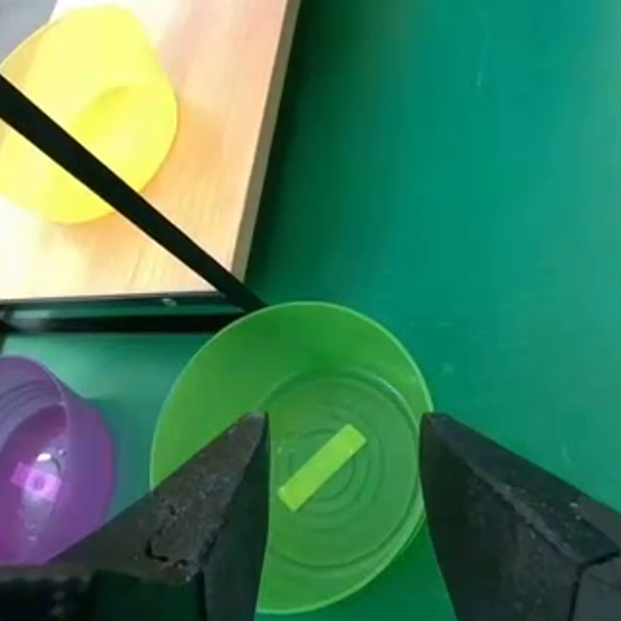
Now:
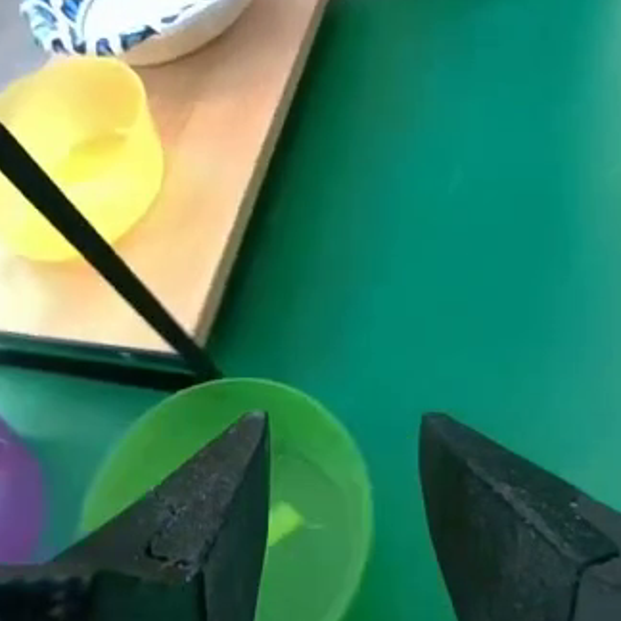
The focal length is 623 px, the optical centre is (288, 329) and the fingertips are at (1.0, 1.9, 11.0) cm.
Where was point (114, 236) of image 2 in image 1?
[138, 184]
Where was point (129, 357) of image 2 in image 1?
[172, 303]
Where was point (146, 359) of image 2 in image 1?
[189, 302]
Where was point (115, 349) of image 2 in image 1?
[157, 297]
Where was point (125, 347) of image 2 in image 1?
[166, 293]
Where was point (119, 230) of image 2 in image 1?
[143, 179]
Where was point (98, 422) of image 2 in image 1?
[154, 372]
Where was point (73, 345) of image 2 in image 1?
[117, 300]
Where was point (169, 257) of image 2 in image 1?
[196, 197]
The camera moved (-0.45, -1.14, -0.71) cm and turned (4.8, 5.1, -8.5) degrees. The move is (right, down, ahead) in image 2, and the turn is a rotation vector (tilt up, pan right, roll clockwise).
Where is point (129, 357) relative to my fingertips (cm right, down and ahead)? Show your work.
Same point in image 1: (172, 303)
Lens distortion: small
Corrected for the turn = (172, 303) rotated by (-4.8, -5.1, 8.5) degrees = (115, 334)
Shift in y = 334 − 357 = -23 px
Pixels from centre = 334 − 329 = 5 px
Depth = (focal length × move down − pixels from centre × move ahead) / shift = (623 × (-1.14) − 5 × (-0.71)) / (-23) = (-710.22 − (-3.55)) / (-23) = -706.67 / (-23) = 30.7 cm
Right of the camera = (x − centre x) × depth / focal length = (129 − 288) × 30.7 / 623 = -7.8 cm
Down from the camera = (y − centre y) × depth / focal length = (357 − 329) × 30.7 / 623 = 1.4 cm
Offset = (right, down, depth) − fingertips = (-7.8, 1.4, 30.7) − (1.0, 1.9, 11.0) = (-8.8, -0.5, 19.7) cm
Between the fingers? no
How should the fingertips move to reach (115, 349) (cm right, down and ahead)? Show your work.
Same point in image 1: (157, 297)
Lens distortion: small
Corrected for the turn = (157, 297) rotated by (-4.8, -5.1, 8.5) degrees = (101, 325)
Shift in y = 325 − 349 = -24 px
Pixels from centre = 325 − 329 = -4 px
Depth = (focal length × move down − pixels from centre × move ahead) / shift = (623 × (-1.14) − (-4) × (-0.71)) / (-24) = (-710.22 − 2.84) / (-24) = -713.06 / (-24) = 29.7 cm
Right of the camera = (x − centre x) × depth / focal length = (115 − 288) × 29.7 / 623 = -8.2 cm
Down from the camera = (y − centre y) × depth / focal length = (349 − 329) × 29.7 / 623 = 1.0 cm
Offset = (right, down, depth) − fingertips = (-8.2, 1.0, 29.7) − (1.0, 1.9, 11.0) = (-9.2, -0.9, 18.7) cm
Between the fingers? no
